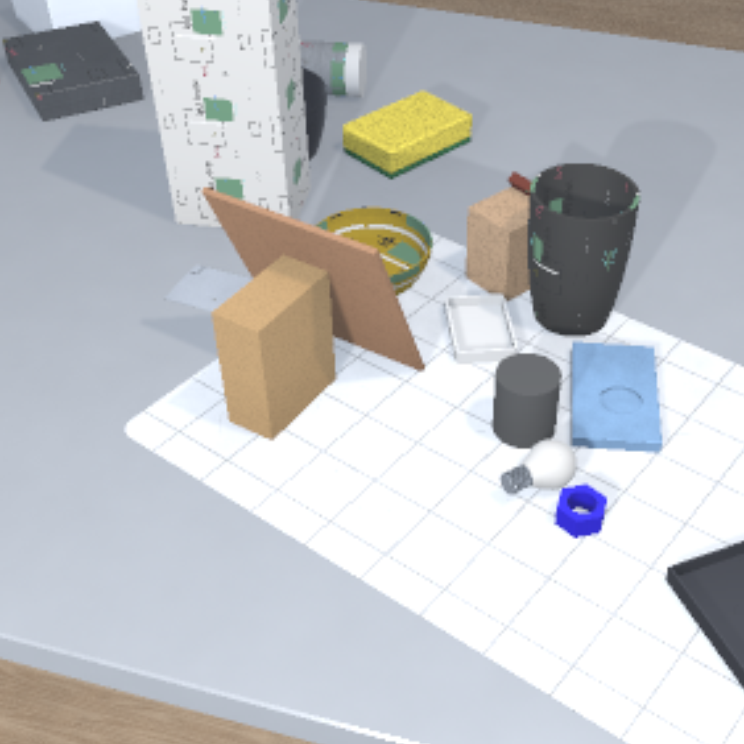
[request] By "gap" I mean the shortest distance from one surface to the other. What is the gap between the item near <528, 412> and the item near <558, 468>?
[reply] ~1.8 cm
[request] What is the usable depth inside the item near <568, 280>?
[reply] ~11.5 cm
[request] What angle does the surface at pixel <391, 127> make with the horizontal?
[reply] ~0 deg
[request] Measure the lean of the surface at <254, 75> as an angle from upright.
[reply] ~0 deg
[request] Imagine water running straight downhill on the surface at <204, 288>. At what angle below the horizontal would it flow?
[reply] ~0 deg
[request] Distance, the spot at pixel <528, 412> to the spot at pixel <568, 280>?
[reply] ~13.4 cm
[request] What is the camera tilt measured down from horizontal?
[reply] ~40 deg
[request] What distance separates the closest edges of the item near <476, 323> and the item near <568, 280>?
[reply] ~2.1 cm
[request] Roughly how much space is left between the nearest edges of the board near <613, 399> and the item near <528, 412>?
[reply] ~1.2 cm
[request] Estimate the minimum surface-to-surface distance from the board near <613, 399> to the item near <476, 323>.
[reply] ~4.4 cm
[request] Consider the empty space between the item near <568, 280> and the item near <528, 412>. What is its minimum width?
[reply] ~8.5 cm
